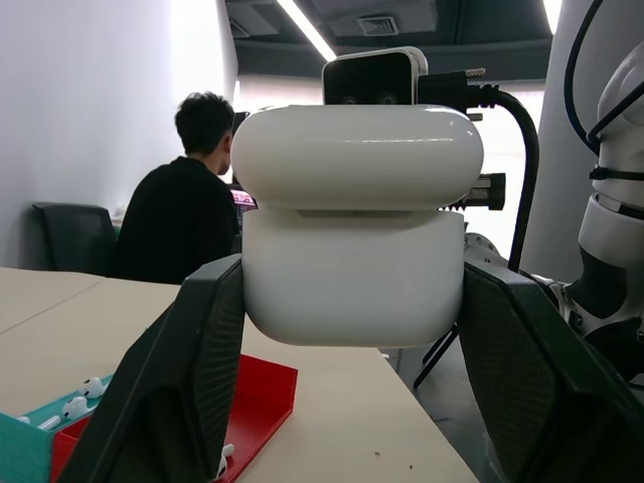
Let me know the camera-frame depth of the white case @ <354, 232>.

approximately 8.6 cm

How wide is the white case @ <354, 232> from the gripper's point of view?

approximately 4.9 cm

